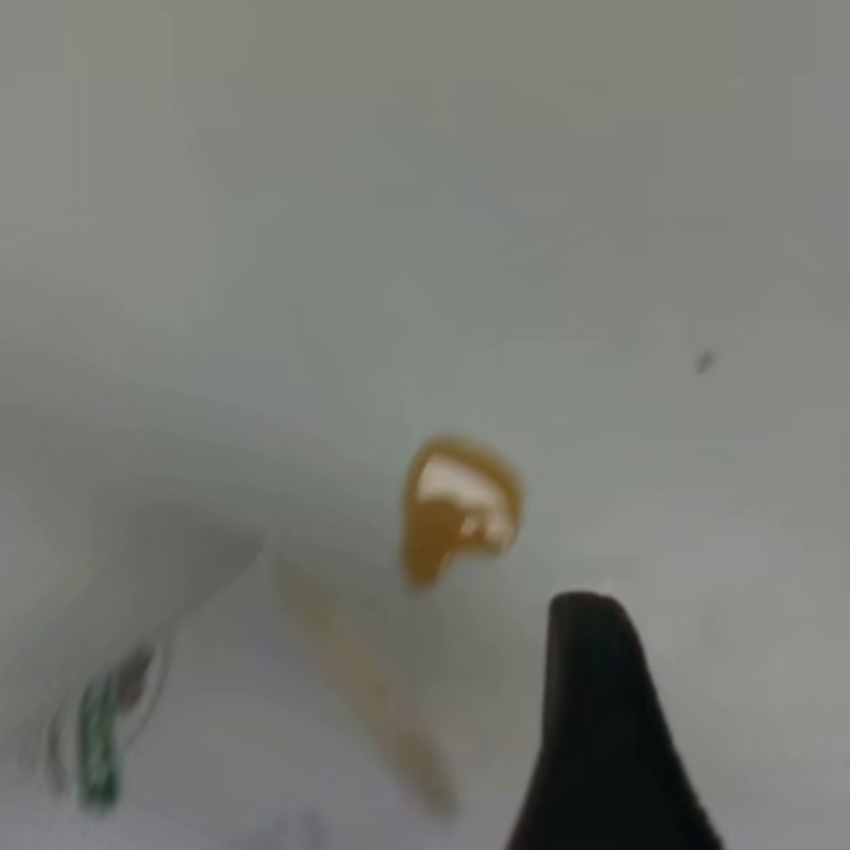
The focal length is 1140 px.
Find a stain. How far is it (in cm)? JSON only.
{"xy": [460, 506], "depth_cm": 36.2}
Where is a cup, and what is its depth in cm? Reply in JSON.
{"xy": [123, 741], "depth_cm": 34.8}
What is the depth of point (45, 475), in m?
0.35
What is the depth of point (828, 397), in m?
0.37
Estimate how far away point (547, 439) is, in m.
0.37
